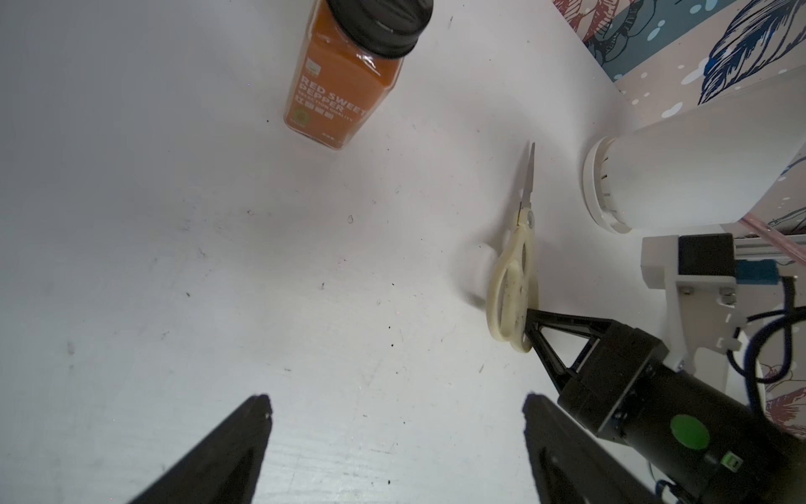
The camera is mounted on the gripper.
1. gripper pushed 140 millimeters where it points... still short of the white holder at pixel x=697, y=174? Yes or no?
Yes
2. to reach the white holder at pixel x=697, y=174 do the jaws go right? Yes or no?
Yes
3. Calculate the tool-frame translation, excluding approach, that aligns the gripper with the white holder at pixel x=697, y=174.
Right 285 millimeters, up 25 millimeters
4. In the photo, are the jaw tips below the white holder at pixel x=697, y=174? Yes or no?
Yes
